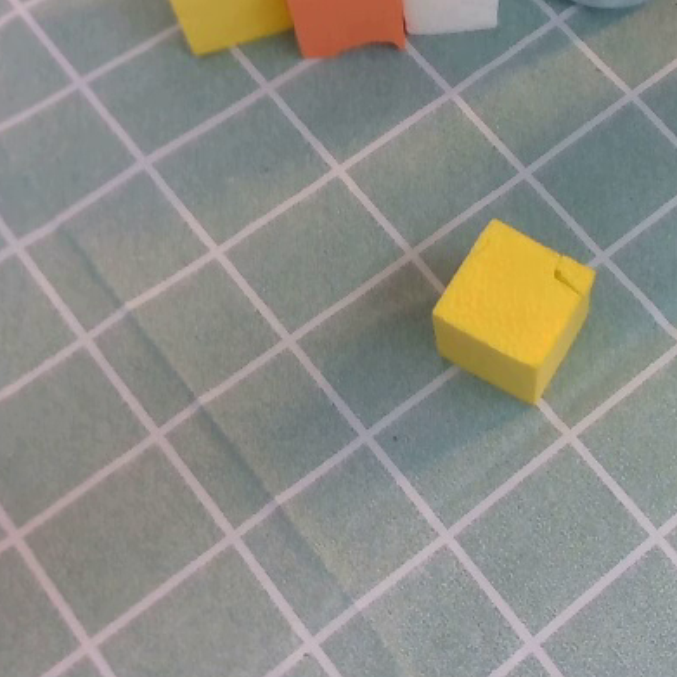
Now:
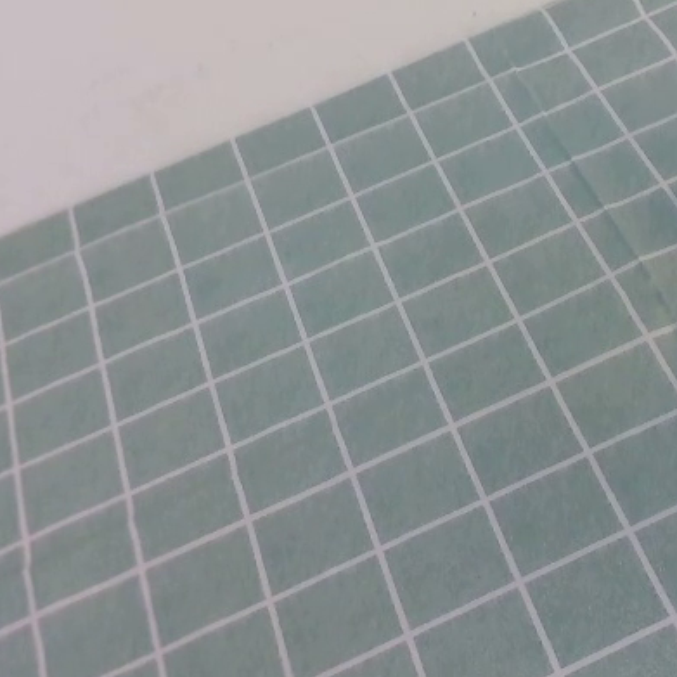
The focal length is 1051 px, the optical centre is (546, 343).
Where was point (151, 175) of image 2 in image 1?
out of view
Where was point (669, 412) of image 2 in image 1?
[57, 354]
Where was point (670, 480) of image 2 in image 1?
[67, 452]
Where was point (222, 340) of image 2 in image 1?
out of view
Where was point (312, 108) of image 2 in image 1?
out of view
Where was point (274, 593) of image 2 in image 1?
out of view
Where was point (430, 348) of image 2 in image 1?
out of view
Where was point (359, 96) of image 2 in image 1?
out of view
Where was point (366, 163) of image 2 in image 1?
out of view
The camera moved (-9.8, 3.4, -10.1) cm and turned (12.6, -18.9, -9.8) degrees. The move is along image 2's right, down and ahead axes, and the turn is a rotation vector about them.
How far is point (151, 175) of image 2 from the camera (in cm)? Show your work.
In image 1: out of view, so can't triangulate
Estimated depth ≈ 62.7 cm
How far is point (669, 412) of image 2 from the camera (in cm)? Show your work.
In image 1: (57, 354)
Lens distortion: small
With the camera's turn undone = (57, 354) rotated by (-12.6, 18.9, 9.8) degrees = (415, 529)
Shift in x = 415 − 669 = -254 px
Pixels from centre = 415 − 546 = -131 px
Depth = (focal length × move right − pixels from centre × move ahead) / shift = (1051 × (-9.8) − (-131) × (-10.1)) / (-254) = (-10299.8 − 1323.1) / (-254) = -11622.9 / (-254) = 45.8 cm
